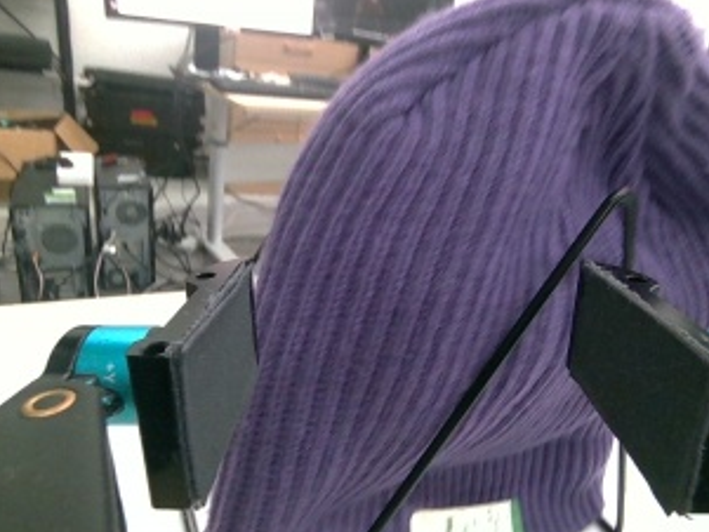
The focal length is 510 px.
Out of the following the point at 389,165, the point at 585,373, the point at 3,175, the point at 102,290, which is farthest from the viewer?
the point at 3,175

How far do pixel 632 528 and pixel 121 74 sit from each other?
273.7 cm

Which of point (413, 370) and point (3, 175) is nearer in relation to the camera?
point (413, 370)

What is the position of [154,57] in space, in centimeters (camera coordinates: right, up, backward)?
(-106.0, 110.6, -273.2)

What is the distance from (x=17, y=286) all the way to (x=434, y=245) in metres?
1.583

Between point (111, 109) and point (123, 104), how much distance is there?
0.194ft

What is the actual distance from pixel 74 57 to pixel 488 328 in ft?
10.089

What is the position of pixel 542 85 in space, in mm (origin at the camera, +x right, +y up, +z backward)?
(50, 47, -133)

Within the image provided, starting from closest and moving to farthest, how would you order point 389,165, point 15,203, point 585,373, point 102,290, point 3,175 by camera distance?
1. point 585,373
2. point 389,165
3. point 15,203
4. point 102,290
5. point 3,175

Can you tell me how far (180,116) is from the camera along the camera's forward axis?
254.1cm

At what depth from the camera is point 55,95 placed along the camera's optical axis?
2650mm

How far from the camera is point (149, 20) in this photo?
1.433m

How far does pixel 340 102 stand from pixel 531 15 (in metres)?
0.055

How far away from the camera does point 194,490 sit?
74 mm

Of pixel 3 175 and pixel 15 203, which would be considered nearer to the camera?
pixel 15 203

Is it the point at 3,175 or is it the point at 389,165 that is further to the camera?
the point at 3,175

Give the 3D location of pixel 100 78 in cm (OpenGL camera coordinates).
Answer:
(-118.7, 87.5, -240.9)

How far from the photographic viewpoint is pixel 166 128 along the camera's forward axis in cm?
255.7

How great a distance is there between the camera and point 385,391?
5.25 inches

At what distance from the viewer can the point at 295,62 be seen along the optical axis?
7.990ft

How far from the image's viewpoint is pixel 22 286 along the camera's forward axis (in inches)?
51.47

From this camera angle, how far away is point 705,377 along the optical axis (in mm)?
65

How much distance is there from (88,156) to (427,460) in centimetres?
165.0
